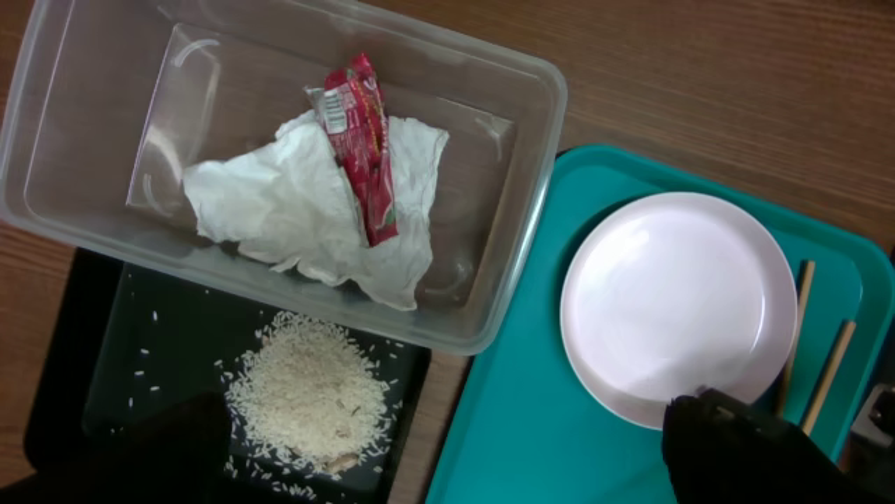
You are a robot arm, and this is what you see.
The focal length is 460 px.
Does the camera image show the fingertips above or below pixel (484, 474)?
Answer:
The fingertips appear above pixel (484, 474) in the camera image.
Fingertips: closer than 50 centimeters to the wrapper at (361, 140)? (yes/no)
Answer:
Yes
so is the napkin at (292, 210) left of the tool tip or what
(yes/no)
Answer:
Yes
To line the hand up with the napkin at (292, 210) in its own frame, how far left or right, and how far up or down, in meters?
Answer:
It's 0.120 meters left and 0.052 meters down in the gripper's frame.
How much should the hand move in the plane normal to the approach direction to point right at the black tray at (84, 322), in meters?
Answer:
You'd move 0.286 meters left and 0.131 meters down.
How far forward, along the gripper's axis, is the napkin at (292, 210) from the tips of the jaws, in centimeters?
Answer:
Estimated 25.6 centimeters.
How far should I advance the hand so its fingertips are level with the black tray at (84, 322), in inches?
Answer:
The black tray at (84, 322): 8.7 inches.
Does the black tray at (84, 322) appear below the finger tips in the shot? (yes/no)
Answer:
No.
